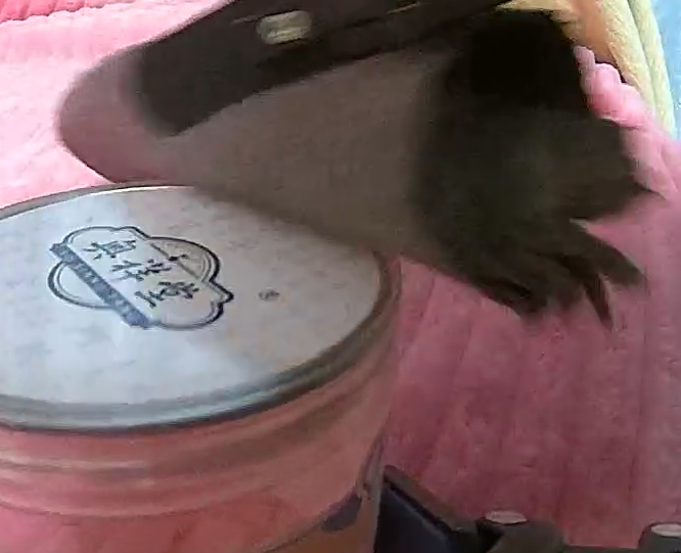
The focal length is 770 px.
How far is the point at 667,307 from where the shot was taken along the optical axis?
9.17 inches

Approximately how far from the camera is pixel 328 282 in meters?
0.111

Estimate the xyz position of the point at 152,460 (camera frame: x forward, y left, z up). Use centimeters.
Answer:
(8.3, 2.1, -2.1)

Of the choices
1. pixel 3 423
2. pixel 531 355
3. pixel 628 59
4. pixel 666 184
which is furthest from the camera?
pixel 628 59

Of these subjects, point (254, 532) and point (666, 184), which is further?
point (666, 184)

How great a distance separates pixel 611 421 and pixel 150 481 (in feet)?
0.475

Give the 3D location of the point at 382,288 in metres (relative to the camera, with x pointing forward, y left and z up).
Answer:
(0.111, -0.006, -0.002)

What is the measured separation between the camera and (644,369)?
0.209 metres

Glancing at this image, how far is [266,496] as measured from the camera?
9.2 cm

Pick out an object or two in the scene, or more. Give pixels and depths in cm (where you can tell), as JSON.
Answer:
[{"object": "printed white lid", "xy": [139, 295], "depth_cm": 10.4}, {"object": "cloth", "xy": [365, 158]}]

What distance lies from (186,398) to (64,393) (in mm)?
15

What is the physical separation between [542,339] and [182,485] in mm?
155

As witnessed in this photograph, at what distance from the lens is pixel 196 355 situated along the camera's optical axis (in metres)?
0.094

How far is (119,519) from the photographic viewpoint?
8.6 cm

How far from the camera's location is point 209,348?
9.5 centimetres

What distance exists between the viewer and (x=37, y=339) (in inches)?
3.65

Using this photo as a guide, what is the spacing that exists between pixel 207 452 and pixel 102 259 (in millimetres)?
40
